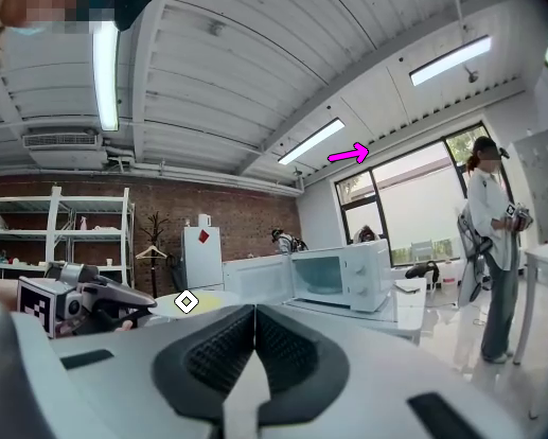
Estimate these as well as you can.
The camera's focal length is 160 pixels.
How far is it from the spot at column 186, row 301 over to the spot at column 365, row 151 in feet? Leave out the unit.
11.6
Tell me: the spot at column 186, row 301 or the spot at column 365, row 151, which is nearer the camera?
spot at column 186, row 301
